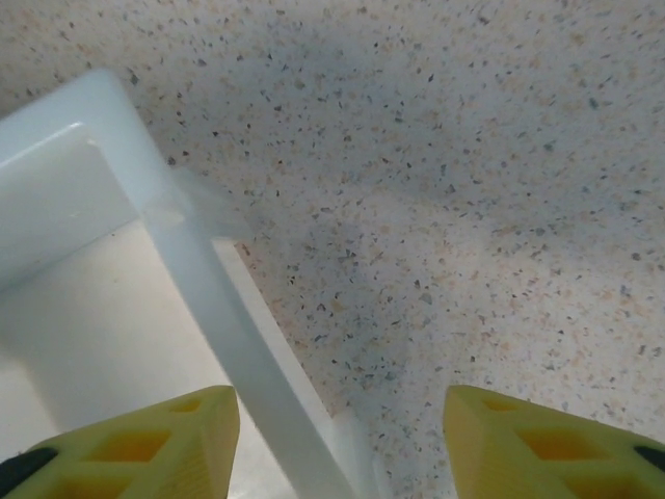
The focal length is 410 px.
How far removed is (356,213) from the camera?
0.547ft

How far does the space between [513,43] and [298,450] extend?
0.174m

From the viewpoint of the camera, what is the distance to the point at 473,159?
0.550 ft

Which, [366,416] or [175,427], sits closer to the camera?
[175,427]

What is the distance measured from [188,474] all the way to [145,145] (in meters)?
0.067

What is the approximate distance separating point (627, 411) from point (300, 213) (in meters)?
0.161

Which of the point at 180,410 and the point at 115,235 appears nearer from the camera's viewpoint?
the point at 180,410

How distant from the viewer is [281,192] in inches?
6.54

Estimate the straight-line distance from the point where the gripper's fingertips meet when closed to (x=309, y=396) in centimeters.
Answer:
7.3

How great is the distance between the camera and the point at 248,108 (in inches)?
6.52

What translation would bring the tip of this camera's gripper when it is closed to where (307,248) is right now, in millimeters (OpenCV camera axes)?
(-12, -37, 73)

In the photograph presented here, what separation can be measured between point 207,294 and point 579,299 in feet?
0.505

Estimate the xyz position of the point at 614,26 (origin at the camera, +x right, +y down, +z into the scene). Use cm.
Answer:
(11.7, -9.5, 16.8)

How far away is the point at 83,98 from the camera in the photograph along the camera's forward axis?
3.49 inches

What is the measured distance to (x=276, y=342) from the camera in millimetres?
162

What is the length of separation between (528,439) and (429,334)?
3.89 inches

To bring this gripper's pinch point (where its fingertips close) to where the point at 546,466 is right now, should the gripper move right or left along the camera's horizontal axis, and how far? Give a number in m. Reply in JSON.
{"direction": "right", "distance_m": 0.029}

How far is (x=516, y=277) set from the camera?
0.169 m

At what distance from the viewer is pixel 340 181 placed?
0.167 m

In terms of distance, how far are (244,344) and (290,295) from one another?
0.079 m

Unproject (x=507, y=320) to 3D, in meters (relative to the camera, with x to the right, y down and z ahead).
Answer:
(0.072, 0.028, 0.169)

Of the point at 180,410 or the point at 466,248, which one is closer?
the point at 180,410

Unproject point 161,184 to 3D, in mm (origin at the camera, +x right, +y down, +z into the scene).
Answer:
(-38, -15, 88)

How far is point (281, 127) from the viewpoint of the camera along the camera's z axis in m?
0.166

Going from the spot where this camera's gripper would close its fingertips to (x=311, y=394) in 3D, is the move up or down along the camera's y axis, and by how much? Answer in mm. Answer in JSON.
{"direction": "down", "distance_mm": 22}
